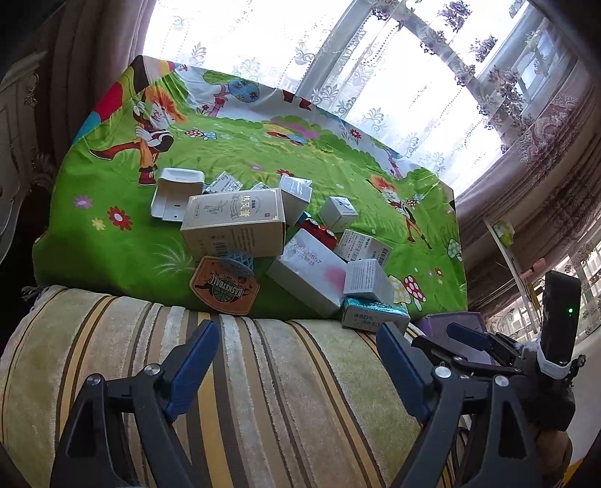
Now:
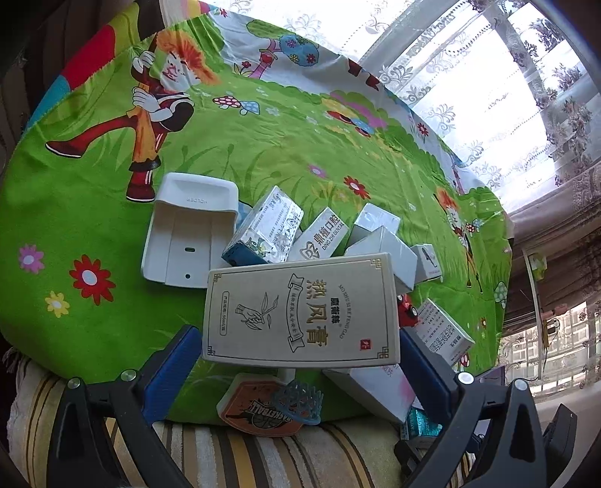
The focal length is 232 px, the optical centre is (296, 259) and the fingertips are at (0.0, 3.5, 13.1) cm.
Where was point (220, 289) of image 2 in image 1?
[196, 201]
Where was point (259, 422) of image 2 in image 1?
[217, 294]
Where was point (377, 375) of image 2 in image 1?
[301, 263]
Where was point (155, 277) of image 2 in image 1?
[157, 215]
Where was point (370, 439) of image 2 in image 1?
[318, 326]
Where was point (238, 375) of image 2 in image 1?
[203, 257]
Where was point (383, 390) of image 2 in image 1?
[309, 274]
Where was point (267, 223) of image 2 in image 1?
[219, 186]
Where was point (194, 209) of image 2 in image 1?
[180, 182]
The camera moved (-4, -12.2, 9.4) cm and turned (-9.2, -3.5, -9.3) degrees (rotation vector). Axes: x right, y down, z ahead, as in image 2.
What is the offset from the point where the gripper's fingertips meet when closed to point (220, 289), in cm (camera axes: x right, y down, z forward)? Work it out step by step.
Same point in image 1: (196, 201)
Lens distortion: too large to triangulate
Estimated depth ≈ 11.2 cm
Right of the camera = (x - centre x) * depth / focal length = (220 - 296) * 11.2 / 232 = -3.7 cm
Down from the camera = (y - centre y) * depth / focal length = (289 - 259) * 11.2 / 232 = 1.4 cm
Offset = (right, down, depth) - fingertips = (-3.7, 1.4, 11.2) - (0.0, 3.5, 13.1) = (-3.7, -2.1, -1.9) cm
Would closing now pinch that exact spot? no
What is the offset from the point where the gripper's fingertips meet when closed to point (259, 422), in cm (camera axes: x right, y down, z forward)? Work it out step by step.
Same point in image 1: (217, 294)
Lens distortion: too large to triangulate
Estimated depth ≈ 12.8 cm
Right of the camera ≈ -2.5 cm
Down from the camera ≈ 11.1 cm
Offset = (right, down, depth) - fingertips = (-2.5, 11.1, 12.8) - (0.0, 3.5, 13.1) = (-2.5, 7.6, -0.3) cm
Would closing now pinch that exact spot? no
